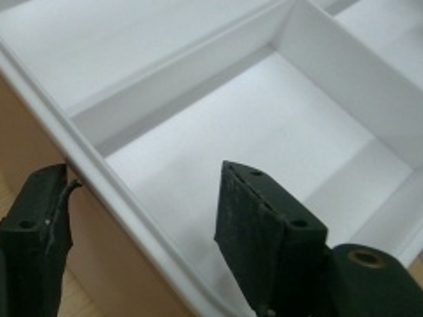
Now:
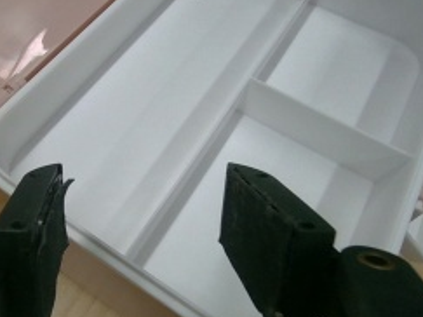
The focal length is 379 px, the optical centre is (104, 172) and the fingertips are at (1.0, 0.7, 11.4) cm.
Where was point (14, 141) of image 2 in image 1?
out of view
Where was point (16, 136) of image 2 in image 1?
out of view
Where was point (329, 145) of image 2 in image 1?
[374, 110]
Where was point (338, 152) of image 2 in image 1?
[381, 121]
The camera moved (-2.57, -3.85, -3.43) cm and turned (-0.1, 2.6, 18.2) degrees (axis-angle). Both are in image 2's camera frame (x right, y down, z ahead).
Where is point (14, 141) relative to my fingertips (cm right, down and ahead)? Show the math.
Match in image 1: out of view, so can't triangulate
Depth ~ 17.2 cm
Right of the camera = (x - centre x) * depth / focal length = (14 - 104) * 17.2 / 379 = -4.1 cm
Down from the camera = (y - centre y) * depth / focal length = (141 - 172) * 17.2 / 379 = -1.4 cm
Offset = (right, down, depth) - fingertips = (-4.1, -1.4, 17.2) - (1.0, 0.7, 11.4) = (-5.1, -2.1, 5.8) cm
Is that point where the fingertips would close? no
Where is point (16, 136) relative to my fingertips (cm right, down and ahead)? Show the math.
Match in image 1: out of view, so can't triangulate
Depth ~ 17.2 cm
Right of the camera = (x - centre x) * depth / focal length = (16 - 104) * 17.2 / 379 = -4.0 cm
Down from the camera = (y - centre y) * depth / focal length = (136 - 172) * 17.2 / 379 = -1.6 cm
Offset = (right, down, depth) - fingertips = (-4.0, -1.6, 17.2) - (1.0, 0.7, 11.4) = (-5.0, -2.3, 5.8) cm
Is that point where the fingertips would close? no
